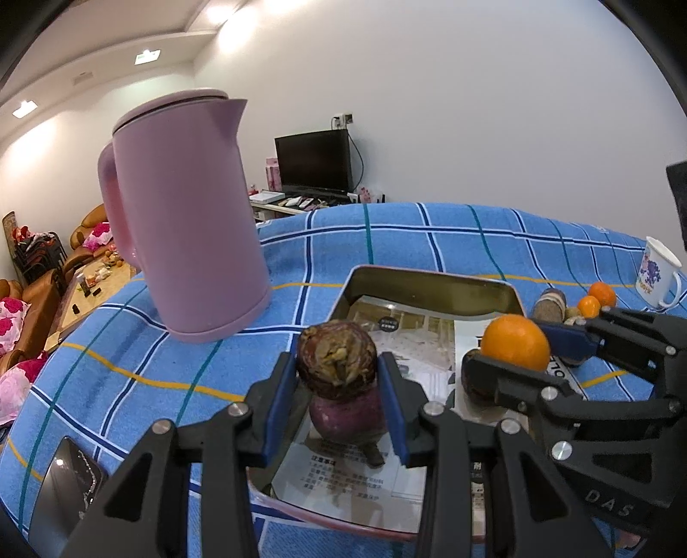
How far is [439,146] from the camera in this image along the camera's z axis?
119.5 centimetres

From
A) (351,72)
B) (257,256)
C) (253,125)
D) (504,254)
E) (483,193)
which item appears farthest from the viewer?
(253,125)

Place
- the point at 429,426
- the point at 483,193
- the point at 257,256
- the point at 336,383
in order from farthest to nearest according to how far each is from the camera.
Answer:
the point at 483,193 → the point at 257,256 → the point at 336,383 → the point at 429,426

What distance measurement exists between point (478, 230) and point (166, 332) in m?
0.405

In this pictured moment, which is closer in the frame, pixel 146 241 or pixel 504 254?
pixel 146 241

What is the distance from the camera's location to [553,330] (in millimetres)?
102

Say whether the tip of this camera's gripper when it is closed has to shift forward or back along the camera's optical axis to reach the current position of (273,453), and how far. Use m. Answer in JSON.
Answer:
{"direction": "back", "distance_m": 0.060}

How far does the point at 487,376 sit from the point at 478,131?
1406 millimetres

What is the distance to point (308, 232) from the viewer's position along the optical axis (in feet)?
1.089

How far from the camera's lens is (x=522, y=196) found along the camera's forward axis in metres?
1.003

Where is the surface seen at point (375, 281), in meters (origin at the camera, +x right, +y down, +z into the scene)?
(0.036, -0.011, 0.240)

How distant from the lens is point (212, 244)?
203 mm

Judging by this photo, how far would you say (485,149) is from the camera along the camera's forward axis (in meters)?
1.027

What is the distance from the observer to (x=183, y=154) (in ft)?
0.511

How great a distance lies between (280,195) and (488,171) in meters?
1.568

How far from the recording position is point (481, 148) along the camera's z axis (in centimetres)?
103.8

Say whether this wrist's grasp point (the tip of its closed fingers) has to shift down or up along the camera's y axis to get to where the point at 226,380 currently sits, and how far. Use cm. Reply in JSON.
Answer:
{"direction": "down", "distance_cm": 3.5}

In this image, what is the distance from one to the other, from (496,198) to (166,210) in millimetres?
1420

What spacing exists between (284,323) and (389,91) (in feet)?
5.247

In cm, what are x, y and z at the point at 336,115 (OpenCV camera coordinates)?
(0.4, -122.5, 150.3)

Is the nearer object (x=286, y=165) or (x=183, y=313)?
(x=183, y=313)

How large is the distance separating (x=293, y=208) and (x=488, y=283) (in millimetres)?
1725

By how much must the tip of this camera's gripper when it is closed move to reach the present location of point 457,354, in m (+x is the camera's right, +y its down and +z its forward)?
(0.099, 0.015, 0.064)

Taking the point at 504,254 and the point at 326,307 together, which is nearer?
the point at 326,307

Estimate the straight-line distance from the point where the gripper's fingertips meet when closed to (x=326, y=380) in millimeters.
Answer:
23

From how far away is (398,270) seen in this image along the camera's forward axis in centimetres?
22.5

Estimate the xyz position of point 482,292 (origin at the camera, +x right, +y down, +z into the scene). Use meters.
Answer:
(0.130, -0.001, 0.208)
